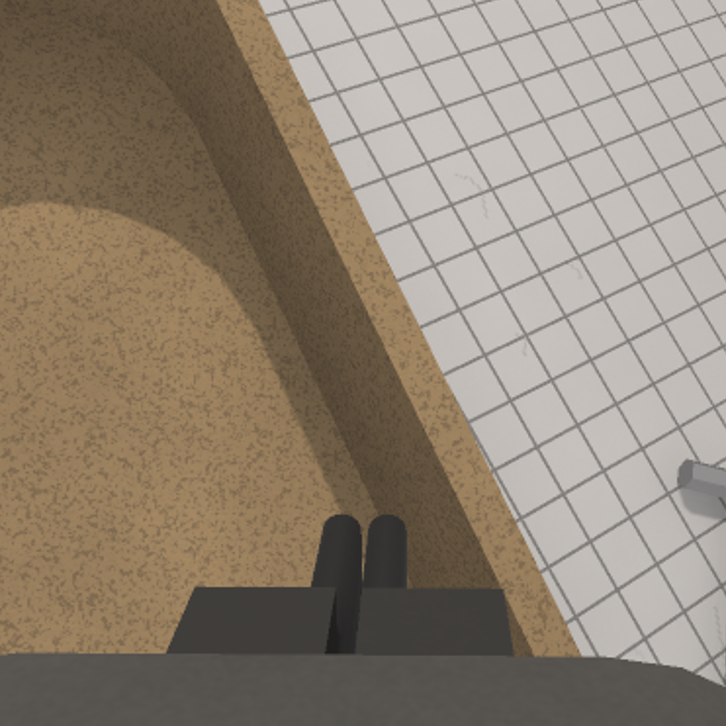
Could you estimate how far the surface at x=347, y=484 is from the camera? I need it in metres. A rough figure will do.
Approximately 0.17 metres.
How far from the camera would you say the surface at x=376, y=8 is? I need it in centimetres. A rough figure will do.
It's about 22 centimetres away.
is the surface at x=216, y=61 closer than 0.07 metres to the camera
No
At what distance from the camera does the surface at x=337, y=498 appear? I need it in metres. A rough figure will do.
The camera is 0.17 metres from the surface at x=337, y=498.
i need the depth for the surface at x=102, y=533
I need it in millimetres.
Somewhere near 158 millimetres.
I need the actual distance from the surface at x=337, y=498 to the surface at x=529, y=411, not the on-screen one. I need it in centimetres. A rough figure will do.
Close to 5 centimetres.
